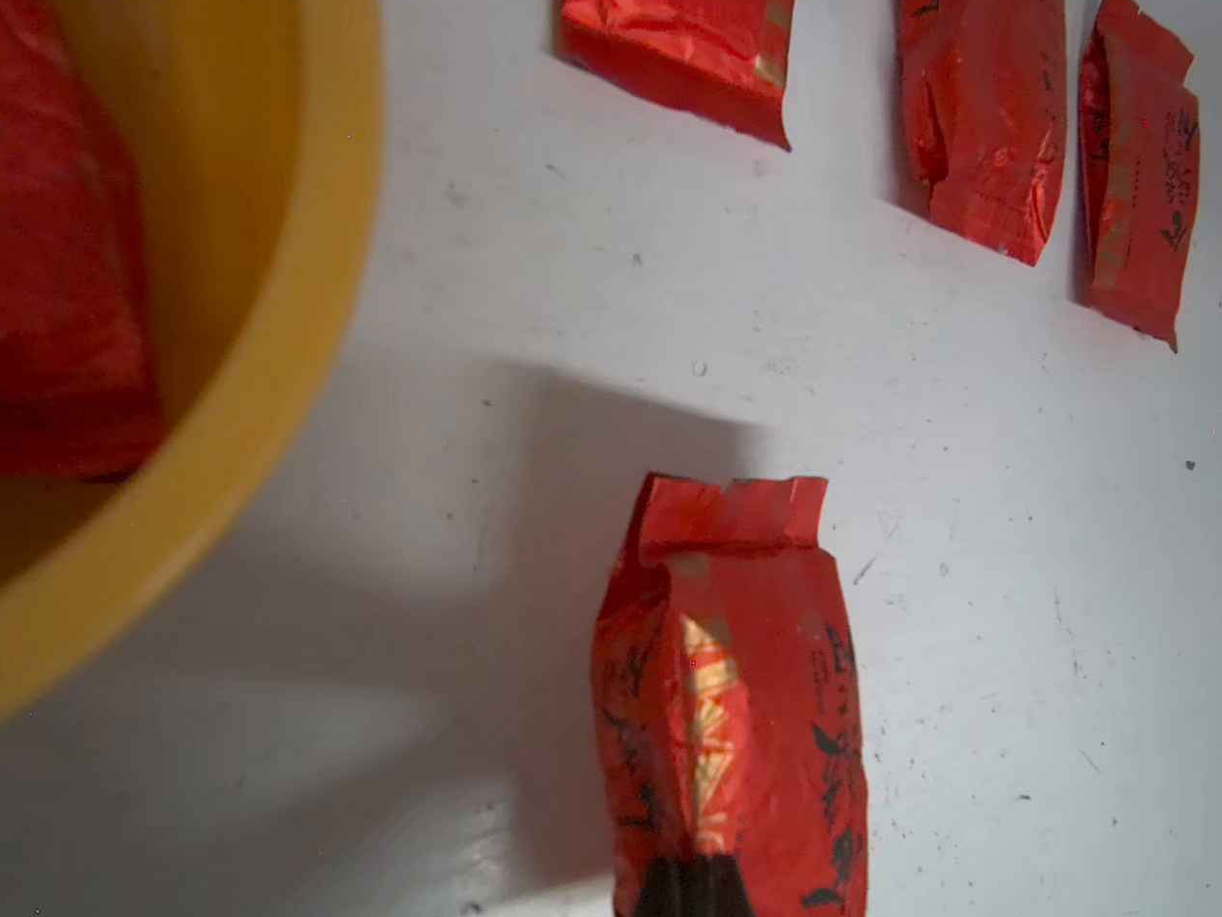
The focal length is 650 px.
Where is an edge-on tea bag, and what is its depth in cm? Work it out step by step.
Location: (1141, 121)
Edge pixels: (1140, 11), (1140, 331)
Size in pixels = 331 − 11 = 320 px
Real size ≈ 10.6 cm
Depth = focal length × real size ÷ size in pixels = 650 × 10.6 ÷ 320 = 21.5 cm
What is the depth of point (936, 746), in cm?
18.6
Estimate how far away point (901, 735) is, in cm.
17.8
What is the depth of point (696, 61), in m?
0.137
